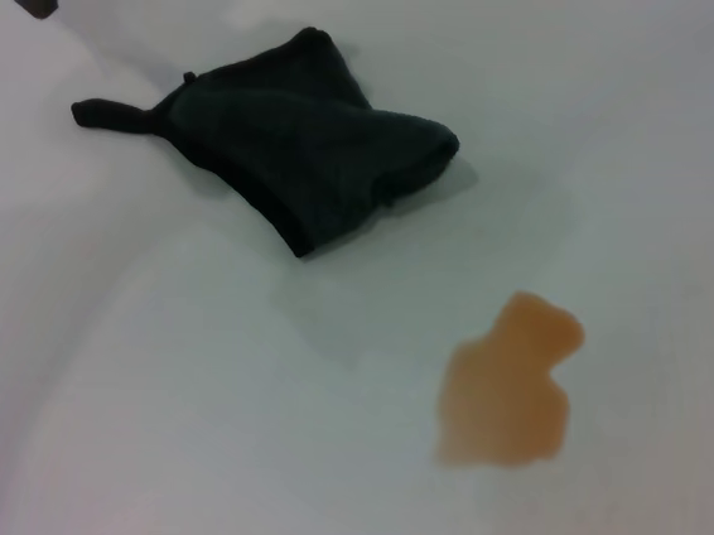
[request] So how far away from us is the stains seen at (507,385) in this picture? Answer in cm.
[reply] 28.7 centimeters.
[request] Tell me how wide the stains seen at (507,385) is. Answer in cm.
[reply] 4.6 centimeters.
[request] How far is the rag seen at (297,141) from me, looking through this camera? Answer in cm.
[reply] 32.1 centimeters.
